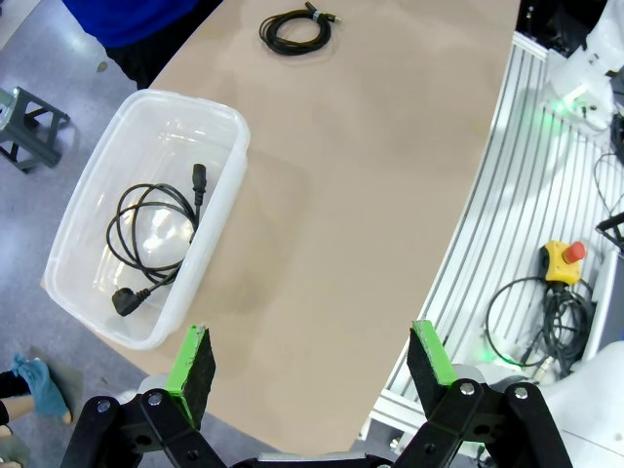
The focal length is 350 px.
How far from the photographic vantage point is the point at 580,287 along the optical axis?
24.71 inches

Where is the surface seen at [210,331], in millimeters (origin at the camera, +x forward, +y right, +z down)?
(489, -145, 130)

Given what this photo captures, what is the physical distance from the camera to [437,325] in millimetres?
632

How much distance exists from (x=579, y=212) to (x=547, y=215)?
0.110 meters

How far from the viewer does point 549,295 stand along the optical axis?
608mm

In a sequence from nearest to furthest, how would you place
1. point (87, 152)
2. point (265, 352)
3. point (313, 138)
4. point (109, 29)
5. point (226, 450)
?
point (265, 352) < point (313, 138) < point (109, 29) < point (226, 450) < point (87, 152)

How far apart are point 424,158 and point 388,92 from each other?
0.136 m

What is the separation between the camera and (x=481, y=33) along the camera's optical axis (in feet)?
1.955

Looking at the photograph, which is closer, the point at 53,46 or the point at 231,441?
the point at 231,441

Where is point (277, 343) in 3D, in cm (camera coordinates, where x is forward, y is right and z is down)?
(48.5, -4.6, 14.5)

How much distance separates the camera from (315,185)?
1.743ft

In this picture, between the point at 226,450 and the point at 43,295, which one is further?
the point at 43,295

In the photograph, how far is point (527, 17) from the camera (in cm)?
146.3

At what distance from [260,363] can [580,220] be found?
0.763 meters

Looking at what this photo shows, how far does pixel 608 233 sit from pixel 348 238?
27.37 inches

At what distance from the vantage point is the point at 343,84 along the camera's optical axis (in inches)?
22.38

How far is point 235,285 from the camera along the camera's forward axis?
503mm
